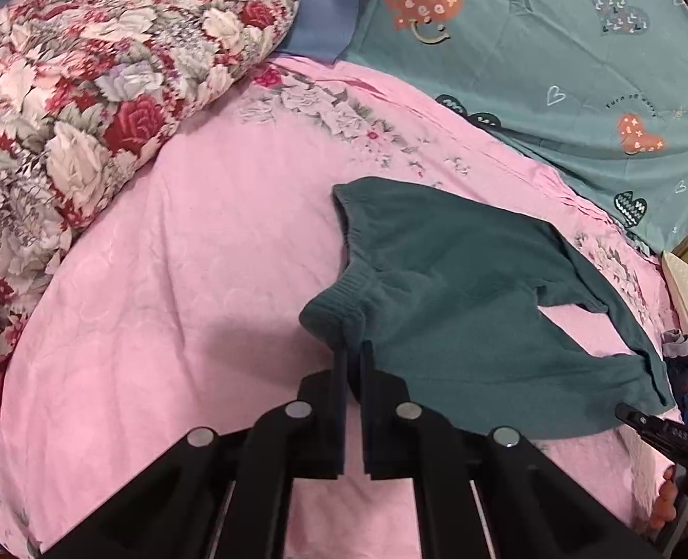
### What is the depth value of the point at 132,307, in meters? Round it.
That's 0.17 m.

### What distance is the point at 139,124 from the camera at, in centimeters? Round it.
The depth is 21 cm.

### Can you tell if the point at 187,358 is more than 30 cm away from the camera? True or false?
false

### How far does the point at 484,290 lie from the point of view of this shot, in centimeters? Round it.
Roughly 29 cm from the viewpoint.

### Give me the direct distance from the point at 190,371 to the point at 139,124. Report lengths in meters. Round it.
It's about 0.22 m.

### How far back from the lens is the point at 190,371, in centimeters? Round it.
That's 17 cm.

